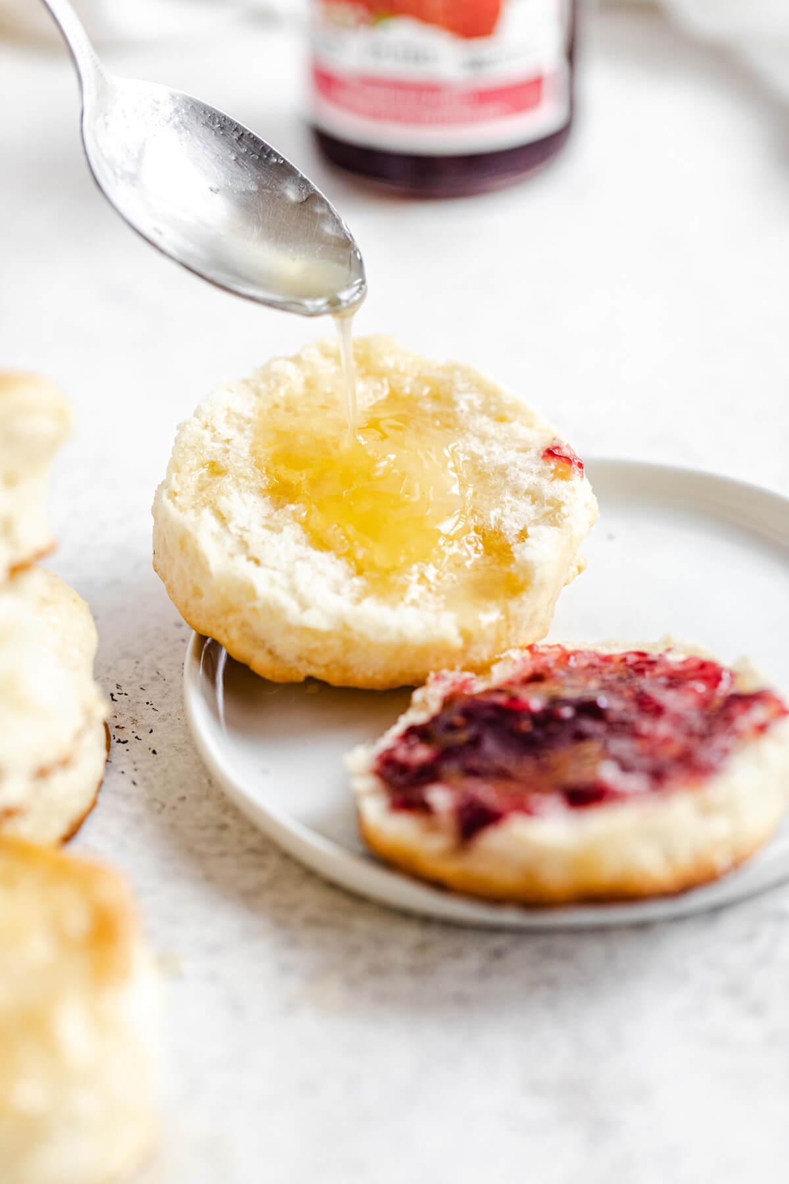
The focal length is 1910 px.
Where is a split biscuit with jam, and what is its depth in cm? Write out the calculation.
Pixel: (367, 519)
Edge pixels: (154, 519), (594, 519)
Size in the image = 594 − 154 = 440 px
True size ≈ 7.0 cm
Depth = focal length × true size ÷ size in the image = 1910 × 7.0 ÷ 440 = 30.4 cm
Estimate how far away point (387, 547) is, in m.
0.301
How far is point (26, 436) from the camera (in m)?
0.266
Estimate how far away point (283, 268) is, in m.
0.328
